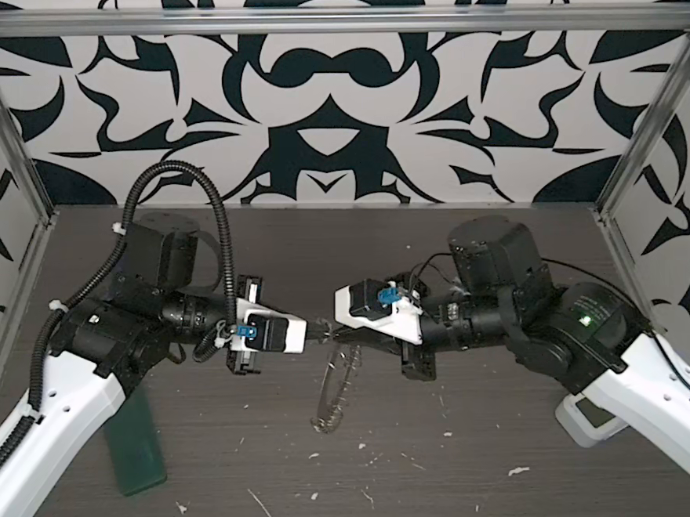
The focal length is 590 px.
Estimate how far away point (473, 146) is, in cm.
117.4
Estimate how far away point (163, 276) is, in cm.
55.3
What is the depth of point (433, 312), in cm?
56.8
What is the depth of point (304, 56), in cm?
102.1
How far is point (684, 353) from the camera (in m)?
1.04
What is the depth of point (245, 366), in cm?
58.9
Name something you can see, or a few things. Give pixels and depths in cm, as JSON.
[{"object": "green plastic card", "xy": [138, 453], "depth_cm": 88.1}]
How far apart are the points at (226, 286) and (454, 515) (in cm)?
55.6
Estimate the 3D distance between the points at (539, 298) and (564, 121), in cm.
73.3
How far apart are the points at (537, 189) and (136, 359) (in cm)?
100.9
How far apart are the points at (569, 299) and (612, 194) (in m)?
0.86
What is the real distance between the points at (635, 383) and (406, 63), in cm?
73.7
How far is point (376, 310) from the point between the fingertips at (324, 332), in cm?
13.4
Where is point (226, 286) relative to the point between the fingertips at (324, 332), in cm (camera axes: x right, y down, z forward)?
-9.0, -5.4, -12.8
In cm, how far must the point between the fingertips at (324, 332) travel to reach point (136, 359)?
21.5
